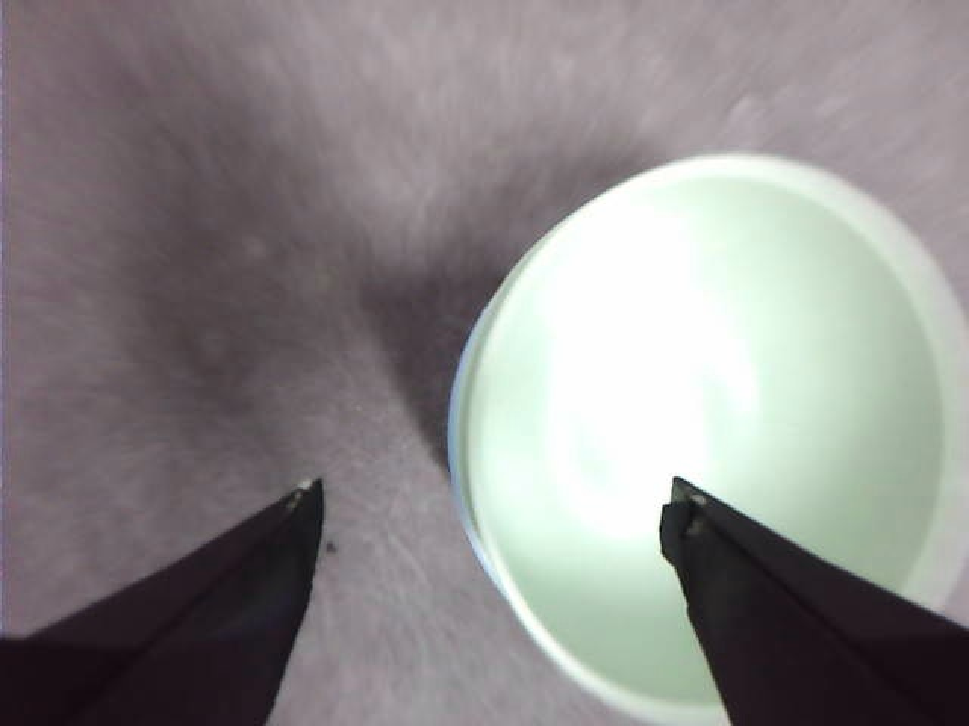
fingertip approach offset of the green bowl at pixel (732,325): 0.114 metres
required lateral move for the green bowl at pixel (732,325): Right
